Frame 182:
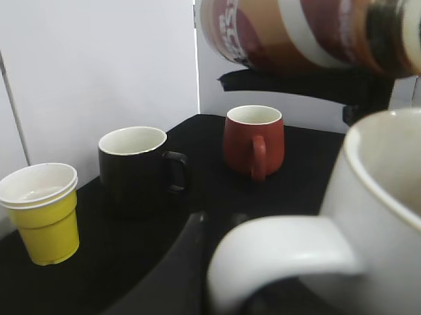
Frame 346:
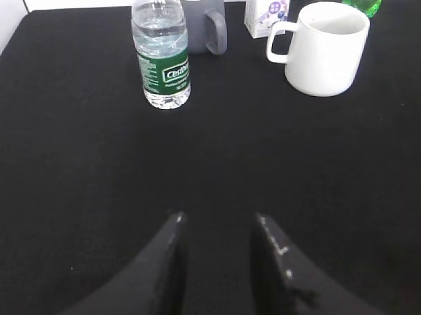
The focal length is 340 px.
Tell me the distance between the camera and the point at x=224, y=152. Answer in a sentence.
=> The depth of the point at x=224, y=152 is 37.0 cm.
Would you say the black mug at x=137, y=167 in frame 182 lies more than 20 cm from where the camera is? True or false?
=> true
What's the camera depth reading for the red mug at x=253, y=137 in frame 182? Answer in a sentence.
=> The picture puts the red mug at x=253, y=137 in frame 182 at a depth of 45.2 cm.
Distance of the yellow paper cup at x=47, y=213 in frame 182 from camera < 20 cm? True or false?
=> false
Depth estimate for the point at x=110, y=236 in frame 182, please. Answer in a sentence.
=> The camera is separated from the point at x=110, y=236 in frame 182 by 38.5 cm.
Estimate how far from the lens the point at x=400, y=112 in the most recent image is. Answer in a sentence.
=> The camera sees the point at x=400, y=112 in the most recent image at a depth of 41.5 cm.
